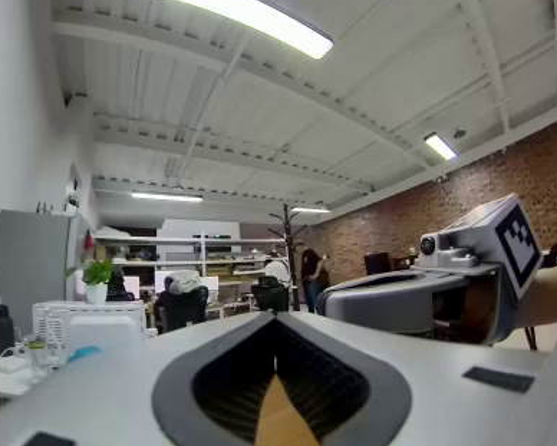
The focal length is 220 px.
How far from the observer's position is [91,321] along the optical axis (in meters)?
0.604

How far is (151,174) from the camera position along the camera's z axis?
3150 millimetres

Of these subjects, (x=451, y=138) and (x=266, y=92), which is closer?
(x=266, y=92)

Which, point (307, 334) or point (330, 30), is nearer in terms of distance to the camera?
point (307, 334)

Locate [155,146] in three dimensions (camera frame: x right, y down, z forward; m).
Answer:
(-1.512, -0.925, 2.334)

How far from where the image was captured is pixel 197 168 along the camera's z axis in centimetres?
318.1

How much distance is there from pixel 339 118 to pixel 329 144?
0.813 m

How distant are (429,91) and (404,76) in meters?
0.504

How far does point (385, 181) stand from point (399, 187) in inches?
15.62

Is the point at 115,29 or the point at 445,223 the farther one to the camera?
the point at 445,223

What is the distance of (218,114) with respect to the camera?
7.070 feet

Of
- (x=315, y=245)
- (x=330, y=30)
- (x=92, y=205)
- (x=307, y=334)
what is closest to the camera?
(x=307, y=334)

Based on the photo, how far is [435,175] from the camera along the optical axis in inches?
137.85

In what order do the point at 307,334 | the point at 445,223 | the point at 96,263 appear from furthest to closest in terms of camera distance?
the point at 445,223, the point at 96,263, the point at 307,334

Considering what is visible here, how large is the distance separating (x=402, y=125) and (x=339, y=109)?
1.171 m

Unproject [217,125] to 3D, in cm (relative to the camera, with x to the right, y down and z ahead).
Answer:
(-71.7, -115.0, 233.7)

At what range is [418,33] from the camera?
4.166 feet

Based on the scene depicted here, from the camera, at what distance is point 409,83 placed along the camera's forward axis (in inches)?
74.05

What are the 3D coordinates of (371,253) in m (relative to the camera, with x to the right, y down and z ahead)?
(2.018, 0.676, 4.554)

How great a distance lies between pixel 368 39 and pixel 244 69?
3.551 ft

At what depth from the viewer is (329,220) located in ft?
17.530

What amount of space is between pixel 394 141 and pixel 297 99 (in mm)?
1711

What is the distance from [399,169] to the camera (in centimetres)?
385.9
